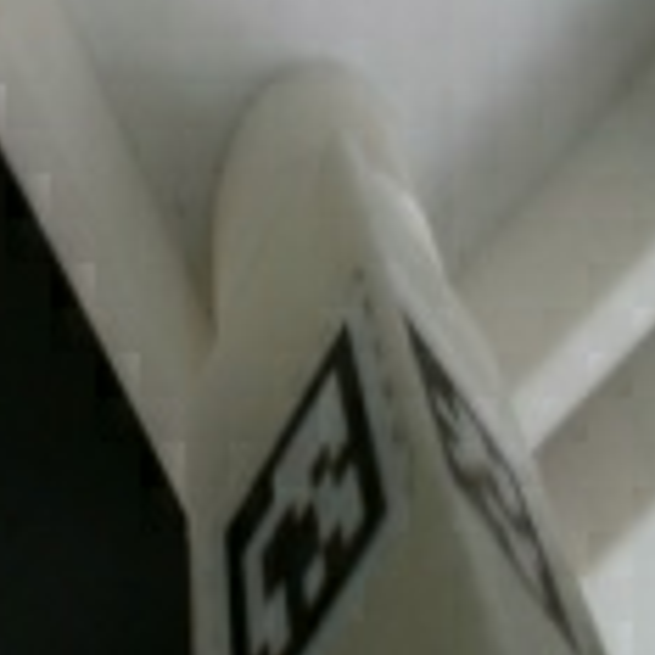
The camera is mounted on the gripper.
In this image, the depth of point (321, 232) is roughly 4.1 inches.
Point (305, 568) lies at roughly 3.2 inches from the camera.
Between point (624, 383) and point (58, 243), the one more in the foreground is point (58, 243).
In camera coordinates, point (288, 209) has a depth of 4.5 inches.
